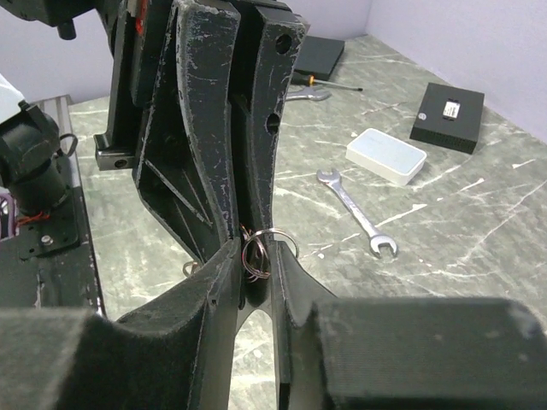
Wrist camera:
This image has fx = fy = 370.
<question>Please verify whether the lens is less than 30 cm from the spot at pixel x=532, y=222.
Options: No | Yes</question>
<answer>No</answer>
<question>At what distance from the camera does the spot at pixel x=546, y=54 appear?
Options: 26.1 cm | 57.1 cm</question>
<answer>57.1 cm</answer>
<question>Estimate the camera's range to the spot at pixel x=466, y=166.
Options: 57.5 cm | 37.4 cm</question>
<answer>57.5 cm</answer>
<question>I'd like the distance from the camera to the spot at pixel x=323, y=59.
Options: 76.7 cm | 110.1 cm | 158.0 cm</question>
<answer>76.7 cm</answer>
